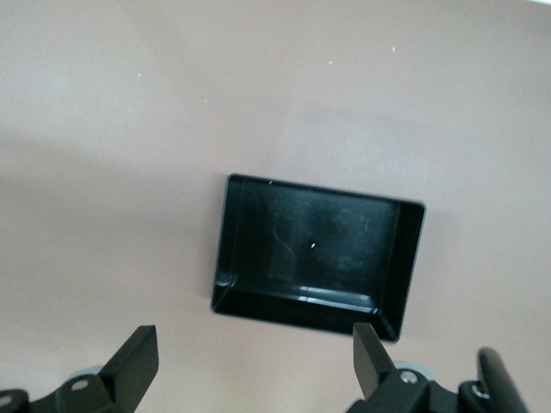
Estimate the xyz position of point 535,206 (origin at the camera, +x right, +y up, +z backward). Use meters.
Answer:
(0.467, 0.002, -0.597)

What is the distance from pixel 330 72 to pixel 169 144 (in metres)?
0.330

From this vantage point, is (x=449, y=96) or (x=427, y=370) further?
(x=427, y=370)

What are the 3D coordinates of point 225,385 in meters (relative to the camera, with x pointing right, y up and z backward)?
(-0.106, -0.365, -0.681)

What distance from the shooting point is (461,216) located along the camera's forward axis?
1.999ft

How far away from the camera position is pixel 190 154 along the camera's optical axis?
638mm

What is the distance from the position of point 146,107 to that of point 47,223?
315 mm

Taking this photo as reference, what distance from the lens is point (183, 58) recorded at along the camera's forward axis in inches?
24.41

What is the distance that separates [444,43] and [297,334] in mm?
602

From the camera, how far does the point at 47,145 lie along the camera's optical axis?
2.157 feet

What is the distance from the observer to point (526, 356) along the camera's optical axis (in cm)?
62.6

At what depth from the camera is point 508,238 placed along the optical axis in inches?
23.88

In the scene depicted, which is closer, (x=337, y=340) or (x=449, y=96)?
(x=449, y=96)

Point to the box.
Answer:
(318, 249)

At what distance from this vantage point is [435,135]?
59.8 cm

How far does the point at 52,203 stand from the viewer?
66.9 centimetres

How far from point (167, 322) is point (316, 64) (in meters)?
0.581
